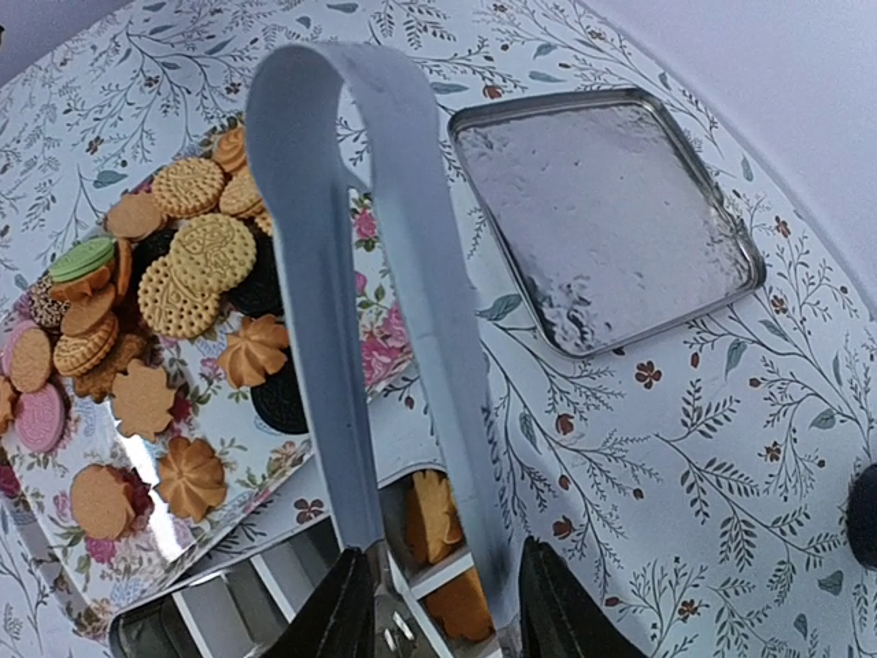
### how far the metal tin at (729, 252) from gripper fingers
Looks like 295 millimetres.

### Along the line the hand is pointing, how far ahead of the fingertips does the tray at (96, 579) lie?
Looks like 47 millimetres.

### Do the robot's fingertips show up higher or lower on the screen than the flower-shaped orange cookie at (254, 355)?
The robot's fingertips are lower in the 2D image.

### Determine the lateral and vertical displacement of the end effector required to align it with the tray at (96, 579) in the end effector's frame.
I'd say 195 millimetres left and 122 millimetres down.

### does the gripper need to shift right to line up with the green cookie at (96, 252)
Nope

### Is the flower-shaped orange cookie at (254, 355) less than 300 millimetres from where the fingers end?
Yep

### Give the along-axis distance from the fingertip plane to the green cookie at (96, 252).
149 millimetres more.

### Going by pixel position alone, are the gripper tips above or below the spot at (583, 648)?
The gripper tips appear above the spot at (583, 648) in the photo.

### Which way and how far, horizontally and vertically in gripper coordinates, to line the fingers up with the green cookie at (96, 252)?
It's 195 millimetres left and 34 millimetres up in the gripper's frame.

